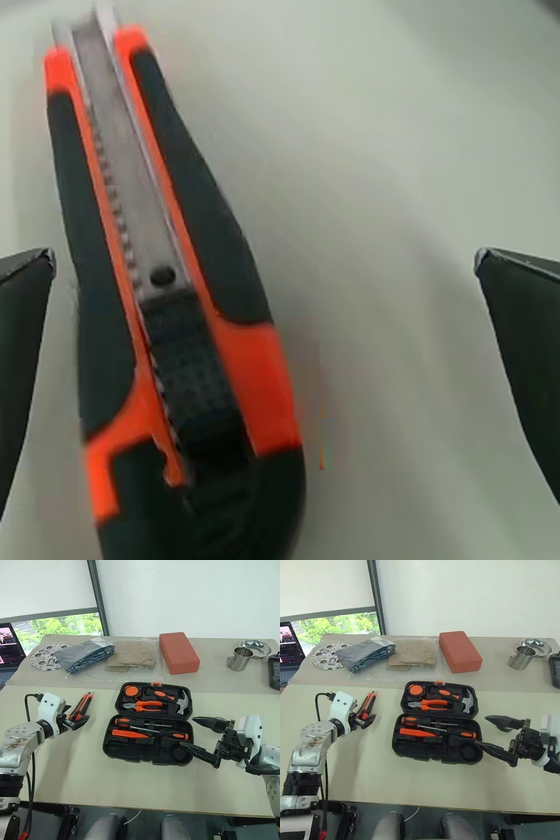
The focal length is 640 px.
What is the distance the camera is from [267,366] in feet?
0.365

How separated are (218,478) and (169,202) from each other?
53 mm

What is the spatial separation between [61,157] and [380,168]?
72 mm

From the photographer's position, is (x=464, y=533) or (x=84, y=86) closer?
(x=464, y=533)

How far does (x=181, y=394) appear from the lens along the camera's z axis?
107 millimetres

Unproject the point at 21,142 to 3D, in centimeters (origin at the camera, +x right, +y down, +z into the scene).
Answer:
(-6.7, -3.6, 15.9)

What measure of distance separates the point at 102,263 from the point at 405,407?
2.50 inches

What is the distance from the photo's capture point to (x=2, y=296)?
0.256 ft

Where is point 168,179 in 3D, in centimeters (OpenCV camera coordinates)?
(-2.3, -2.0, 12.6)

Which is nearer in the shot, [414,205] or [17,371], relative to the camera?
[17,371]

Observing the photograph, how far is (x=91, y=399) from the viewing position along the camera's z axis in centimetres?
11.1

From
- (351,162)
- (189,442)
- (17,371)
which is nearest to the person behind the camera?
(17,371)

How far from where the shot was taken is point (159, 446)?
0.105 meters

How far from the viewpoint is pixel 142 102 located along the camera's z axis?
0.135 metres

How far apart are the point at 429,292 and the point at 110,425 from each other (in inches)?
2.71

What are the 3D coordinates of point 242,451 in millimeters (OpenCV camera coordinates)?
(-6, 27, 104)

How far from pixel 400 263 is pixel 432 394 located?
2.9cm

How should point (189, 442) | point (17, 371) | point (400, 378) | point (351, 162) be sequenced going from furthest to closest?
point (351, 162) > point (400, 378) > point (189, 442) > point (17, 371)

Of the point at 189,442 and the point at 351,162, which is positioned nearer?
the point at 189,442

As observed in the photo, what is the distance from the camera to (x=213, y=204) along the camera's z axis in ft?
0.409

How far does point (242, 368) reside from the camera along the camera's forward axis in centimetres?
11.1

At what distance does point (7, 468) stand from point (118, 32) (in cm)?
10.9

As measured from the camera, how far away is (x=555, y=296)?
8.5 centimetres
